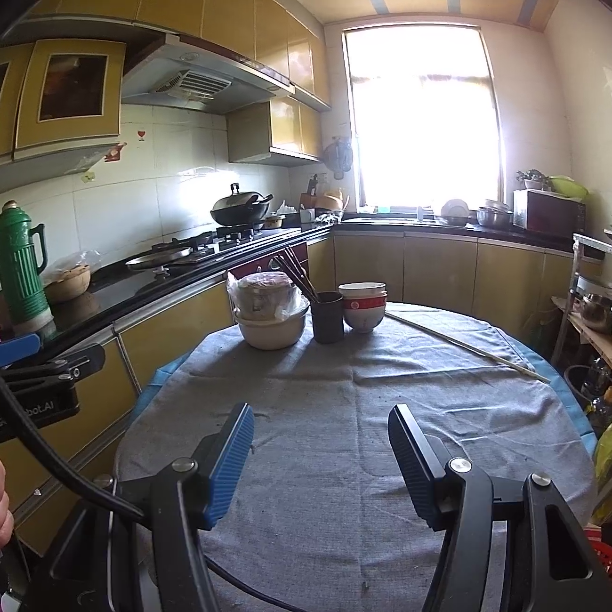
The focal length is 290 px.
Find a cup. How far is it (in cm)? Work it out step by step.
Position in the image: (327, 313)
Endpoints: (326, 291), (328, 343)
Size in pixels = √((328 - 326)² + (343 - 291)²) = 52 px
Real size ≈ 12.3 cm
Depth = focal length × real size / size in pixels = 290 × 12.3 / 52 = 68.6 cm
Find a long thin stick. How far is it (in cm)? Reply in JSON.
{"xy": [453, 341], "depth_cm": 63.5}
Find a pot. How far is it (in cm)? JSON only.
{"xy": [241, 207], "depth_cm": 120.5}
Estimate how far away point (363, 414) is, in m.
0.448
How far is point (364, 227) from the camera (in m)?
1.614
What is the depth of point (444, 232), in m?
1.441
